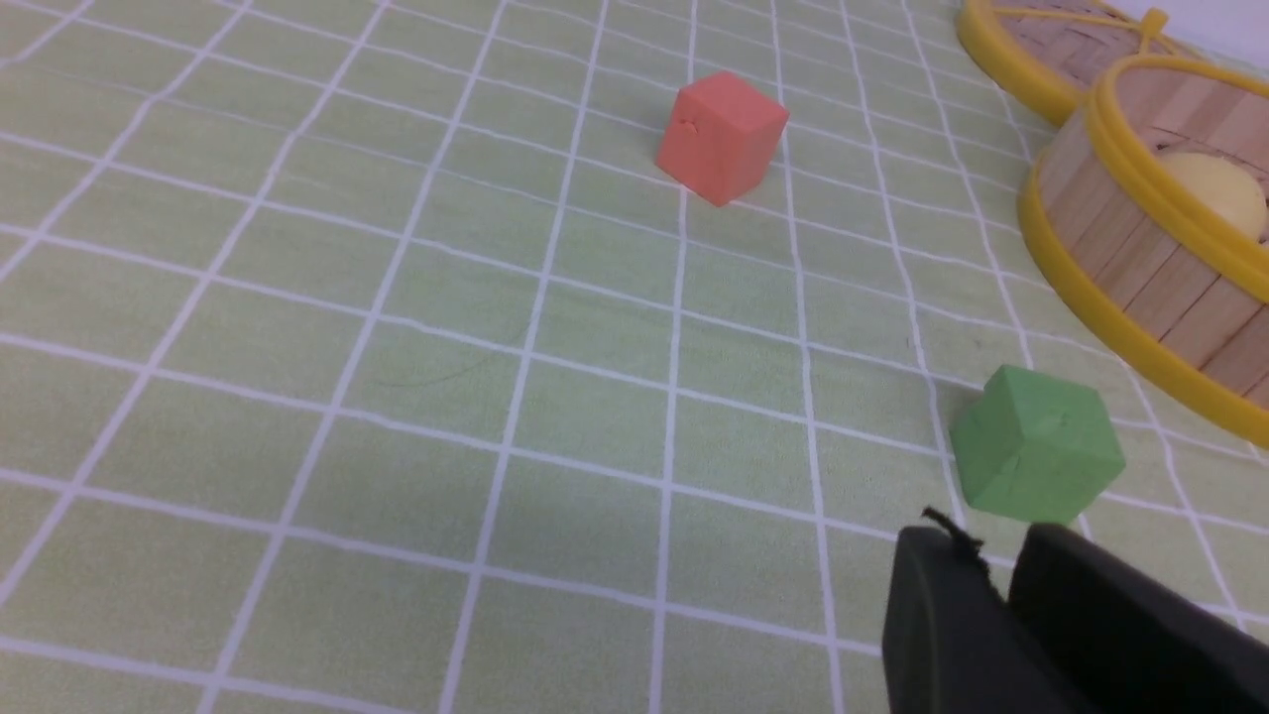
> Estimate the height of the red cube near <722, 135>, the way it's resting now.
3.7 centimetres
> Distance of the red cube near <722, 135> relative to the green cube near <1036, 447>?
16.7 centimetres
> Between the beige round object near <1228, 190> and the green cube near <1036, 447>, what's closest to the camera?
the green cube
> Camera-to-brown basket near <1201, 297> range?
35.1 centimetres
